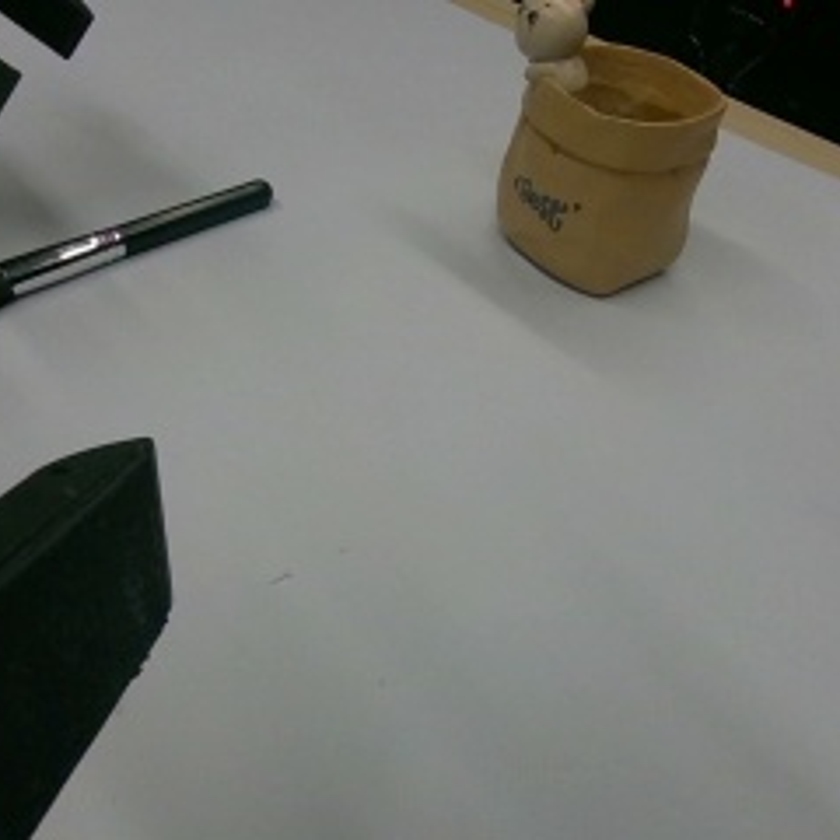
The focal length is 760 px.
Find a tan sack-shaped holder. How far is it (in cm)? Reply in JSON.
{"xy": [610, 141], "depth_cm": 27.3}
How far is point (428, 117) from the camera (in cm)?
43.3
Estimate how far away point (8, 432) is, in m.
0.24
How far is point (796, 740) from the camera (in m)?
0.19
